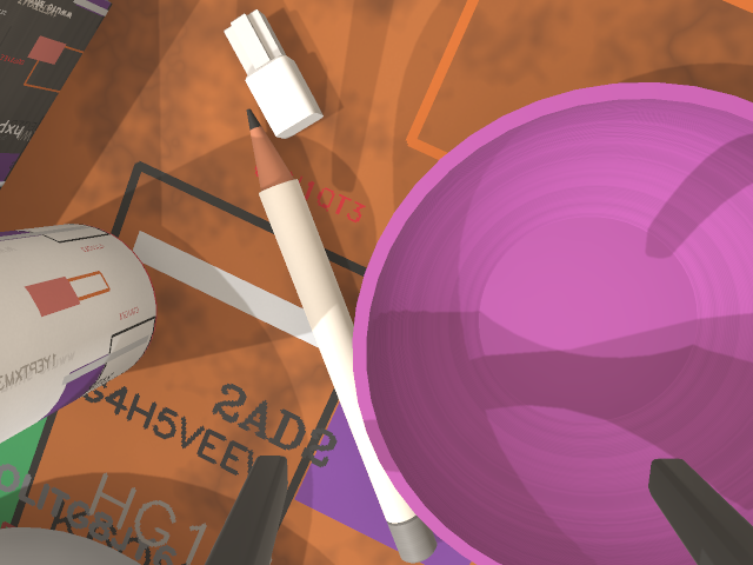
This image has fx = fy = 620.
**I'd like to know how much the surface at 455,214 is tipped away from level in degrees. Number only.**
49

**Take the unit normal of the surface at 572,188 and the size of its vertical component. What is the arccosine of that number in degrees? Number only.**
36

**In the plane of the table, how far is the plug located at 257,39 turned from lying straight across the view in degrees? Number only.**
61

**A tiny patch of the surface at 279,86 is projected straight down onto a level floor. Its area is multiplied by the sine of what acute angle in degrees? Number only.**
90

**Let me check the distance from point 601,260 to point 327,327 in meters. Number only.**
0.083

